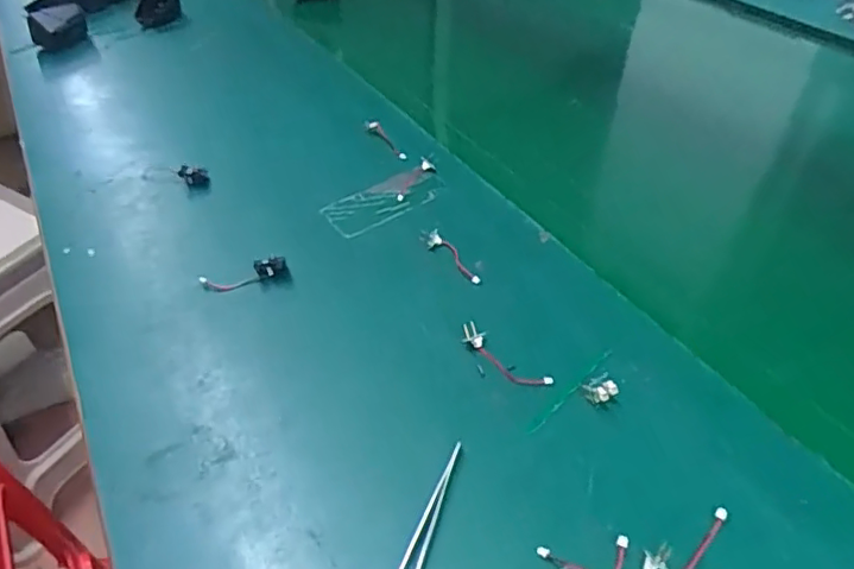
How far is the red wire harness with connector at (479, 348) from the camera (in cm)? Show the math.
Edges: (461, 325), (548, 386)
Actual span ≈ 6.4 cm
Span in the image = sqrt((548 - 461)^2 + (386 - 325)^2) = 106 px
Focal length ≈ 660 px
Depth = focal length * actual span / span in the image = 660 * 6.4 / 106 = 39.8 cm
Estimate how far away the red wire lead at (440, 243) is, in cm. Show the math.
Edges: (427, 234), (479, 284)
Actual span ≈ 5.2 cm
Span in the image = sqrt((479 - 427)^2 + (284 - 234)^2) = 72 px
Depth = focal length * actual span / span in the image = 660 * 5.2 / 72 = 47.7 cm
